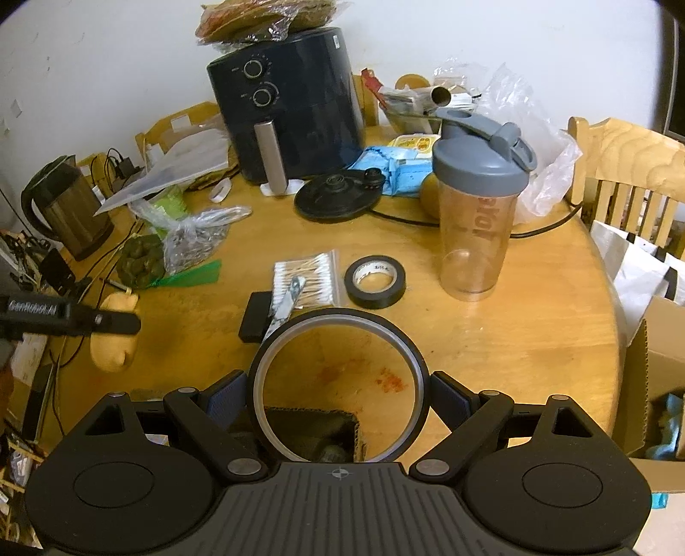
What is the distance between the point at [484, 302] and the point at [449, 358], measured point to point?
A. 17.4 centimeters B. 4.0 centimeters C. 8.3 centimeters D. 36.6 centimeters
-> C
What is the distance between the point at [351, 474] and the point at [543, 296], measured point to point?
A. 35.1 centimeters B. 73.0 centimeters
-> A
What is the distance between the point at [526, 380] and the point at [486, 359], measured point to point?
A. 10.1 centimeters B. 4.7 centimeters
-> B
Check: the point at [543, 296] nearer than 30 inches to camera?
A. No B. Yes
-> B
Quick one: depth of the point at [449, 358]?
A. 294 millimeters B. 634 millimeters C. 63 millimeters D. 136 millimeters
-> A
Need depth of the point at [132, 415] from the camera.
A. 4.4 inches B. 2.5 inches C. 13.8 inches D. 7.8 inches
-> B
